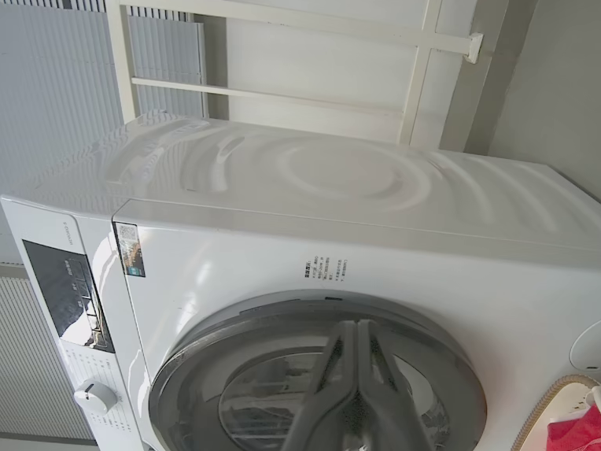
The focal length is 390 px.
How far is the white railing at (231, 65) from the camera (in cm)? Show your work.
Physical span ~ 78.3 cm
Edge pixels: (115, 65), (427, 65)
Apparent span = 427 - 115 = 312 px
Distance from the camera = focal length * physical span / apparent span = 390 * 78.3 / 312 = 97.9 cm
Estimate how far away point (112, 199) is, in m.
0.424
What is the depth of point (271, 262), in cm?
41.1
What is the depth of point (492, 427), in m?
0.579
